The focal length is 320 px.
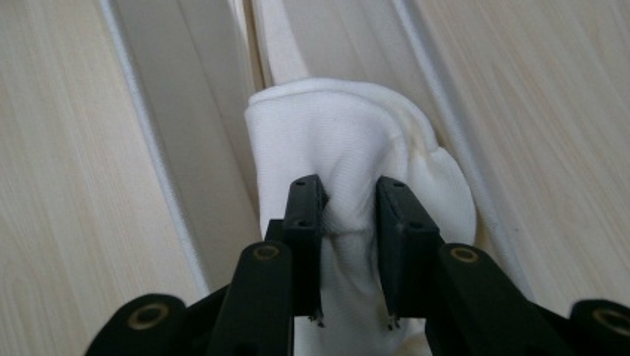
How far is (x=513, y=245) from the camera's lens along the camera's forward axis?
0.646ft

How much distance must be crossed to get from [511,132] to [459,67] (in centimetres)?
5.3

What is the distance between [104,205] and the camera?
219 millimetres

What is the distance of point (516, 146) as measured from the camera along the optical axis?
20.1 cm

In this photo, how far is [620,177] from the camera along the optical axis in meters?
0.195

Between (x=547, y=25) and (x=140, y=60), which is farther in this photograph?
(x=547, y=25)

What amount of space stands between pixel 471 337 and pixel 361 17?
0.209 m

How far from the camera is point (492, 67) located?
8.13 inches

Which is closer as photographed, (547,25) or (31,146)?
(547,25)

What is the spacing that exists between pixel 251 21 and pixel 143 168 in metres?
0.124

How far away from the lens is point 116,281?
0.703ft

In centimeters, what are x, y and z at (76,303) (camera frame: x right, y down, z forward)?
(-16.0, 8.4, 21.5)

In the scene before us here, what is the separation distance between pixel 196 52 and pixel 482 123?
190 mm

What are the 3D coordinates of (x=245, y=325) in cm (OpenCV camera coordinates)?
(-1.1, 2.3, 5.0)

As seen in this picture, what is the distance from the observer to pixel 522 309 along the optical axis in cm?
5.2

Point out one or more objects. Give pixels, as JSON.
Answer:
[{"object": "white cloth", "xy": [357, 149]}]

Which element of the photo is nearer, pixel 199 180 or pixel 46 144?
pixel 199 180

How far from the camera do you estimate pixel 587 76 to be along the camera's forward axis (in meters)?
0.201
